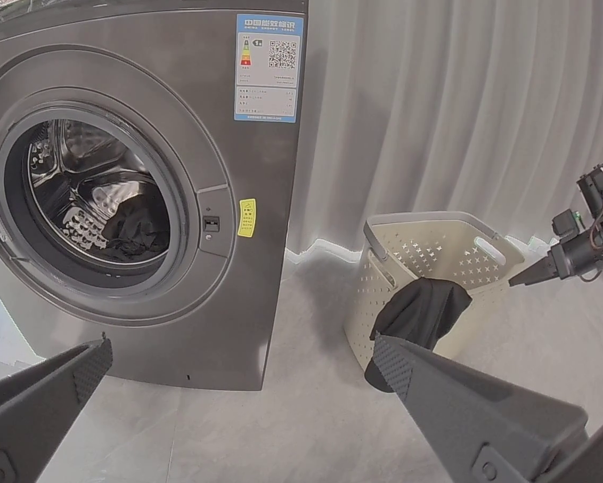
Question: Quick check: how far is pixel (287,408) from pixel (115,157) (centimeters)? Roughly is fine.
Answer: 71 centimetres

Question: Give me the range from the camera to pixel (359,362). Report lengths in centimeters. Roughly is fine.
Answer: 72 centimetres

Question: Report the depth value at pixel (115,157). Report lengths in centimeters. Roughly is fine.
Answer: 53 centimetres

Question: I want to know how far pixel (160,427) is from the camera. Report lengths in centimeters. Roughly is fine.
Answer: 50 centimetres

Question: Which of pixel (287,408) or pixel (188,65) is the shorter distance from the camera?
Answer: pixel (188,65)

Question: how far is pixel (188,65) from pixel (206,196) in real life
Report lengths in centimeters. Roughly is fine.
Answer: 16 centimetres

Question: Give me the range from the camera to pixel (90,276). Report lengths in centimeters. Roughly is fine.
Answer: 40 centimetres

